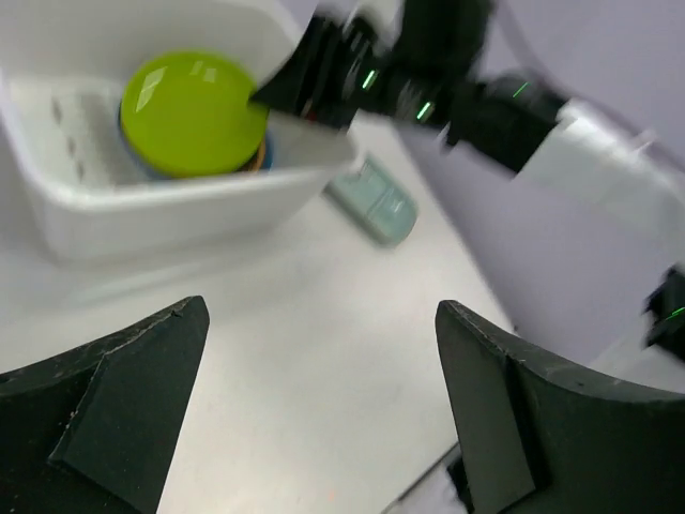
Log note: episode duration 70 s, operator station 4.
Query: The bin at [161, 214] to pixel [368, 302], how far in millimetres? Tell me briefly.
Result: About 346 millimeters.
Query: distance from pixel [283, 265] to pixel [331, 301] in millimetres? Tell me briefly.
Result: Close to 86 millimeters.
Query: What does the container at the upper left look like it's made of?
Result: White plastic, by the look of it.
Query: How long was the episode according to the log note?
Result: The log note gives the episode duration as 70 s.
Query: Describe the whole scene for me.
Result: A wrist view looks down at a white table, with two dark gripper fingers at the bottom corners. A white container at the upper left holds a round lime-green item, and a black and white robot arm reaches toward it from the right. A small grey-green object sits on the table beside the container.
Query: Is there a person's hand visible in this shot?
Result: No, there's no human hand in view.
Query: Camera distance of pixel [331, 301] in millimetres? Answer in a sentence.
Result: I'd say 597 millimeters.
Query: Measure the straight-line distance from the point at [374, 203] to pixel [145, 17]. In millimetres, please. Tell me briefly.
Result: Roughly 417 millimeters in a straight line.
